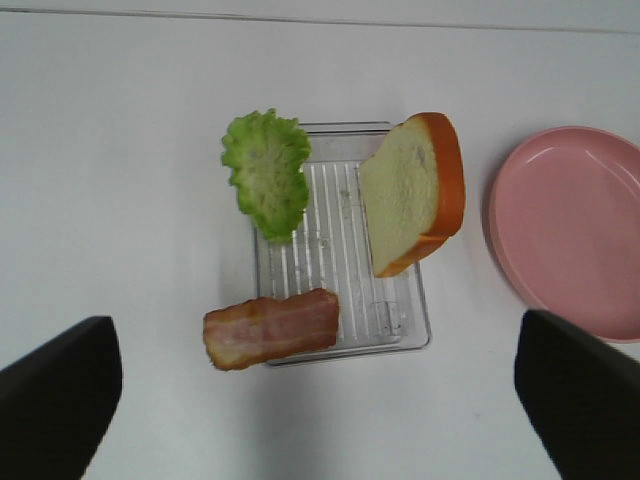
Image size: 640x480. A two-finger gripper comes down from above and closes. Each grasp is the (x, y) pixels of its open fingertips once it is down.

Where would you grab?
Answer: [[379, 140], [460, 129]]

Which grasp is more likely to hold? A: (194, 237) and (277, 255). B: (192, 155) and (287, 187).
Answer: B

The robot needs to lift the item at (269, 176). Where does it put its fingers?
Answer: [[213, 196], [317, 206]]

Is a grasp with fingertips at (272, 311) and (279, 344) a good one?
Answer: No

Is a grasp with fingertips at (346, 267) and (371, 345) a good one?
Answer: No

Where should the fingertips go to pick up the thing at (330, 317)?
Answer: [[270, 285], [289, 371]]

